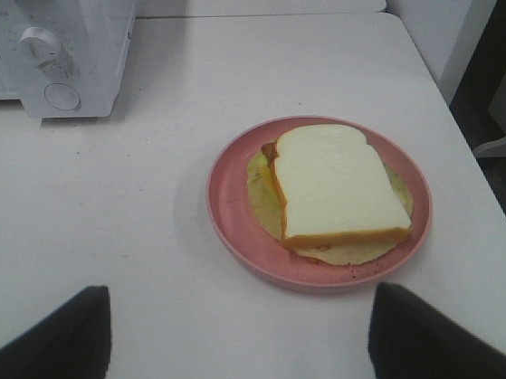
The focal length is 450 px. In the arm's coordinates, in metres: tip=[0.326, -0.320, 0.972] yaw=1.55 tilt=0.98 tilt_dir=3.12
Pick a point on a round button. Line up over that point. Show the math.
Round button: at (62, 97)
Spot straight below the gripper: below the picture
Offset right in the picture ≈ -0.183 m
Offset up in the picture ≈ 0.333 m
Picture right, in the arm's axes = (cos(yaw), sin(yaw)) = (cos(1.55), sin(1.55)) = (0.021, 1.000)
Picture up, in the arm's axes = (-sin(yaw), cos(yaw)) = (-1.000, 0.021)
Move = offset right × picture right + offset up × picture up = -0.183 × (0.021, 1.000) + 0.333 × (-1.000, 0.021) = (-0.337, -0.176) m
New position = tip + move = (0.326, -0.320) + (-0.337, -0.176) = (-0.011, -0.496) m
Distance to move = √((-0.337)² + (-0.176)²) = 0.380 m
Lined up before the move (within 0.02 m)? 0.380 ≥ 0.02, so no
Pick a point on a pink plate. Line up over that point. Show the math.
Pink plate: at (235, 223)
Spot straight below the gripper: below the picture
Offset right in the picture ≈ 0.003 m
Offset up in the picture ≈ 0.188 m
Picture right, in the arm's axes = (cos(yaw), sin(yaw)) = (cos(1.55), sin(1.55)) = (0.021, 1.000)
Picture up, in the arm's axes = (-sin(yaw), cos(yaw)) = (-1.000, 0.021)
Move = offset right × picture right + offset up × picture up = 0.003 × (0.021, 1.000) + 0.188 × (-1.000, 0.021) = (-0.188, 0.007) m
New position = tip + move = (0.326, -0.320) + (-0.188, 0.007) = (0.138, -0.313) m
Distance to move = √((-0.188)² + 0.007²) = 0.188 m
Lined up before the move (within 0.02 m)? 0.188 ≥ 0.02, so no
